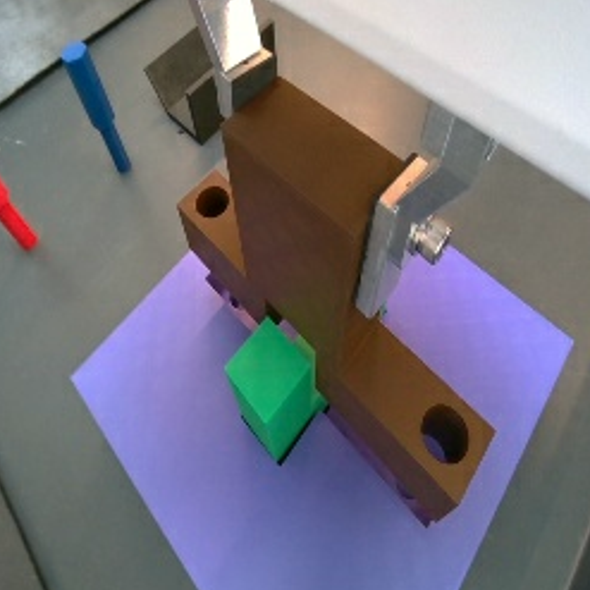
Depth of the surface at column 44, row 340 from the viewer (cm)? 31.4 centimetres or so.
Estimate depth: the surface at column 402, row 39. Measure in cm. Close to 7.2 centimetres.
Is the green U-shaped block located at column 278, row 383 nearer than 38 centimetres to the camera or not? yes
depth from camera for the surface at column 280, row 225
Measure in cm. Roughly 14.9 centimetres from the viewpoint.
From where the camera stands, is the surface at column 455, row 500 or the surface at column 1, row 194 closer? It's the surface at column 455, row 500.
